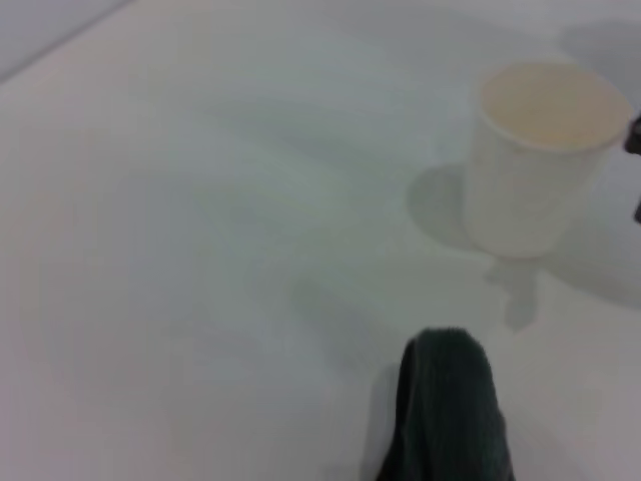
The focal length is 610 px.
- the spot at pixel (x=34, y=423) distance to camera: 251mm
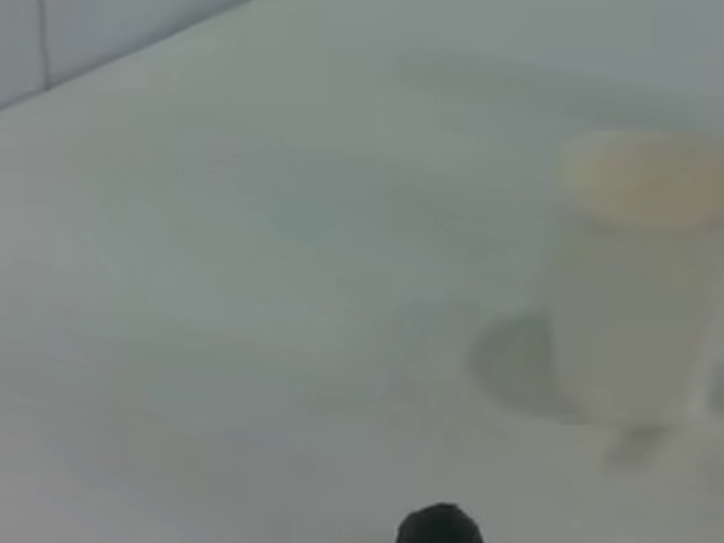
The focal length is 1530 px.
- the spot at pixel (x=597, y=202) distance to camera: 494mm
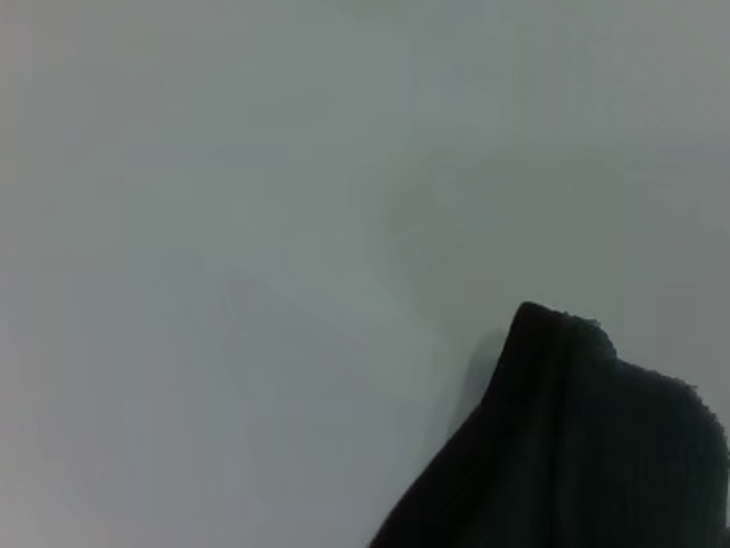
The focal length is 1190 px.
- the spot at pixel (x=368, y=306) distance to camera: 235mm
